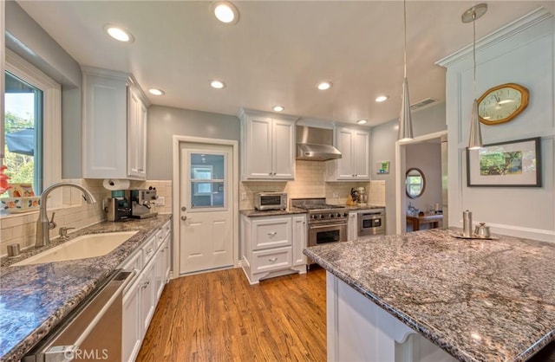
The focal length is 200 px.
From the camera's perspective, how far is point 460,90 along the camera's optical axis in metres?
1.73

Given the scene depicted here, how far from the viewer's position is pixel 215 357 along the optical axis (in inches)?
61.4

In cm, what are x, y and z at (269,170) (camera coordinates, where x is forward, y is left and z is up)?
(311, 13, 17)

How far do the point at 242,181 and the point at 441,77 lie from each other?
270 cm

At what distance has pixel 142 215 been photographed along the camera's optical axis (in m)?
2.35

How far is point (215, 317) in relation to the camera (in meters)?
2.01

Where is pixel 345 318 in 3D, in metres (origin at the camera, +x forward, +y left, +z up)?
(1.06, -0.36, -0.72)

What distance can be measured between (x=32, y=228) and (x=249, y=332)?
1.80m

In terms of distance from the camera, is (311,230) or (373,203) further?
(373,203)

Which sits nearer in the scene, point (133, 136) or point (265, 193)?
point (133, 136)

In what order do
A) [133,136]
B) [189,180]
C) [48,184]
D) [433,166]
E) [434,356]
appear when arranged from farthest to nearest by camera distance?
[433,166], [189,180], [133,136], [48,184], [434,356]

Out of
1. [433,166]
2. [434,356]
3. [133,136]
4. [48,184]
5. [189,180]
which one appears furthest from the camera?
[433,166]

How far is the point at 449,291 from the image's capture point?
73 cm

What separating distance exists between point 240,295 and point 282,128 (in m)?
2.39

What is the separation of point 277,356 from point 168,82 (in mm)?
2758

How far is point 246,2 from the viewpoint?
1.22 m

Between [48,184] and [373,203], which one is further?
[373,203]

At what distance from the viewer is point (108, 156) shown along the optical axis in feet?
6.42

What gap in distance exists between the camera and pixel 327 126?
3.61m

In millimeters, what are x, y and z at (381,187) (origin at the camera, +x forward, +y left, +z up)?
(3660, -1873, -118)

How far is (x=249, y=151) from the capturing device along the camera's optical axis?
2.99m

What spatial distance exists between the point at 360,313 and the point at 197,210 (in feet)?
8.51

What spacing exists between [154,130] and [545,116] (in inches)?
147
